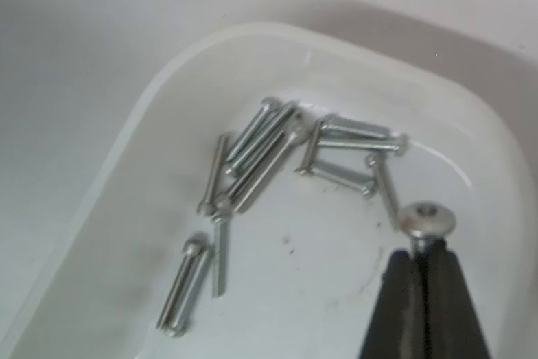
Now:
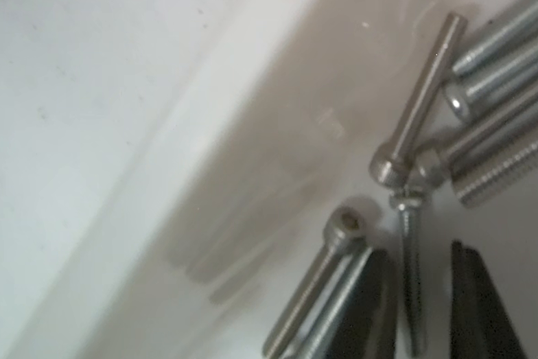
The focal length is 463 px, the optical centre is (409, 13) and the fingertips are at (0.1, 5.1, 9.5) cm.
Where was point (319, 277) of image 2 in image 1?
[183, 275]
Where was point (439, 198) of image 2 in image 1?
[230, 216]
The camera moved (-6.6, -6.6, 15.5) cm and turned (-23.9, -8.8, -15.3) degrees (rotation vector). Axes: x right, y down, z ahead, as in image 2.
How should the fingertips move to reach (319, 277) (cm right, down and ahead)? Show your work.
Same point in image 1: (183, 275)
Lens distortion: small
Without the rotation = (183, 275) rotated by (23.9, 8.8, 15.3) degrees = (256, 5)
Disparity in y = 5 - 277 = -272 px
Pixels from centre = 5 - 13 = -8 px
Depth = (focal length × move down - pixels from centre × move ahead) / disparity = (463 × (-6.6) - (-8) × 15.5) / (-272) = (-3055.8 - (-124)) / (-272) = -2931.8 / (-272) = 10.8 cm
Right of the camera ≈ -2.1 cm
Down from the camera ≈ 5.8 cm
Offset = (right, down, depth) - fingertips = (-2.1, 5.8, 10.8) - (0.1, 5.1, 9.5) = (-2.2, 0.7, 1.3) cm
Between the fingers? maybe
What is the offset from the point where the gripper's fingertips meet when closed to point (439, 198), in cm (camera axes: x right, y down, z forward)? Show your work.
Same point in image 1: (230, 216)
Lens distortion: small
Without the rotation = (230, 216) rotated by (23.9, 8.8, 15.3) degrees = (299, -30)
Disparity in y = -30 - 198 = -228 px
Pixels from centre = -30 - 13 = -43 px
Depth = (focal length × move down - pixels from centre × move ahead) / disparity = (463 × (-6.6) - (-43) × 15.5) / (-228) = (-3055.8 - (-666.5)) / (-228) = -2389.3 / (-228) = 10.5 cm
Right of the camera ≈ 0.7 cm
Down from the camera ≈ 3.9 cm
Offset = (right, down, depth) - fingertips = (0.7, 3.9, 10.5) - (0.1, 5.1, 9.5) = (0.6, -1.2, 1.0) cm
Between the fingers? maybe
